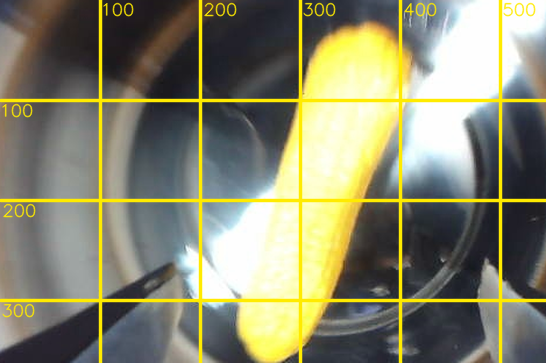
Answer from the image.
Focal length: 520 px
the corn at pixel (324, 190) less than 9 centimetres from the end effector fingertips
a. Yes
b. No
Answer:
a
